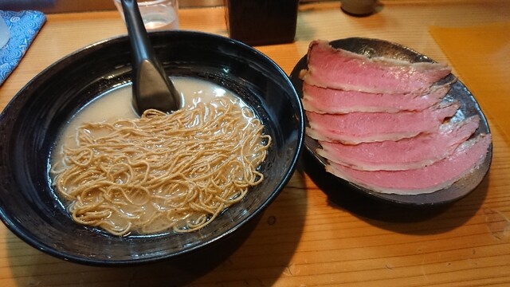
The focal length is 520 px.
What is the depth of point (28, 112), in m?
0.343
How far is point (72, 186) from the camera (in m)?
0.336
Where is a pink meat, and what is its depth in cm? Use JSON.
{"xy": [421, 174], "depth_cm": 36.1}
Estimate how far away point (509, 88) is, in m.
0.463
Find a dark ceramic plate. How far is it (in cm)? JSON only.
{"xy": [453, 95], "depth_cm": 41.9}
